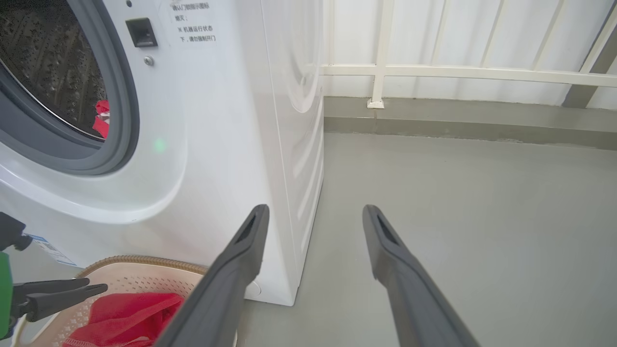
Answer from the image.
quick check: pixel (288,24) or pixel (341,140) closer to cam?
Pixel (288,24).

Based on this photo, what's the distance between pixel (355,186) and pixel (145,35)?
25.5 in.

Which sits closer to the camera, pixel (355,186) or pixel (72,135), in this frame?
Pixel (72,135).

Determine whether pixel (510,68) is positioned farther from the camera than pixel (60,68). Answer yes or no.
Yes.

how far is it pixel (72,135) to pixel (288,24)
15.5 in.

